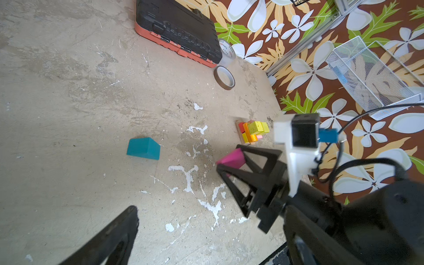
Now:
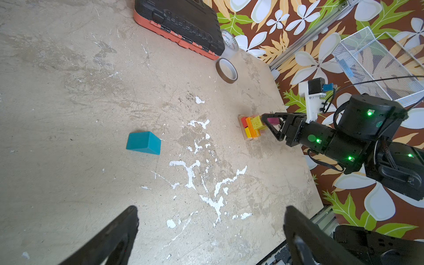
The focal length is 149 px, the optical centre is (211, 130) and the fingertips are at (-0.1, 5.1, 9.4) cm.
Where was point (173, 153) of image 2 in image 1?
[172, 158]
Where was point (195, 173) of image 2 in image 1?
[193, 178]
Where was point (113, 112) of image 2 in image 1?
[114, 119]
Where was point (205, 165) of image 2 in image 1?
[203, 170]
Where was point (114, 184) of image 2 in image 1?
[115, 188]
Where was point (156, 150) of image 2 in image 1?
[155, 155]
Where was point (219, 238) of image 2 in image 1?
[217, 242]
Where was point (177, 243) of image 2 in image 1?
[176, 247]
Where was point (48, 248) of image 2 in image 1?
[50, 251]
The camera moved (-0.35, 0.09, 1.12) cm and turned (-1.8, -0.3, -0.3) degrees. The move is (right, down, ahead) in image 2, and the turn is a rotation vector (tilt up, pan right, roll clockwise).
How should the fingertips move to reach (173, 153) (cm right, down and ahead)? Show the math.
In image 1: (172, 158)
Lens distortion: small
Without the rotation = (172, 158) rotated by (1.8, 0.3, 0.3) degrees = (173, 153)
Disparity in x = 173 − 173 = 0 px, too small to triangulate
Estimated depth ≈ 30.5 cm
Right of the camera ≈ -7.8 cm
Down from the camera ≈ 4.4 cm
From the fingertips = (right, down, depth) − fingertips = (-7.8, 4.4, 30.5) − (-0.1, 5.1, 9.4) = (-7.7, -0.7, 21.1) cm
Would closing now pinch that exact spot? no
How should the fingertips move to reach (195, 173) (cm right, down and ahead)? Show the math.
In image 1: (193, 178)
Lens distortion: small
Without the rotation = (193, 178) rotated by (1.8, 0.3, 0.3) degrees = (194, 173)
Disparity in x = 194 − 195 = -1 px, too small to triangulate
Estimated depth ≈ 31.9 cm
Right of the camera ≈ -3.4 cm
Down from the camera ≈ 8.6 cm
From the fingertips = (right, down, depth) − fingertips = (-3.4, 8.6, 31.9) − (-0.1, 5.1, 9.4) = (-3.3, 3.5, 22.5) cm
Would closing now pinch that exact spot? no
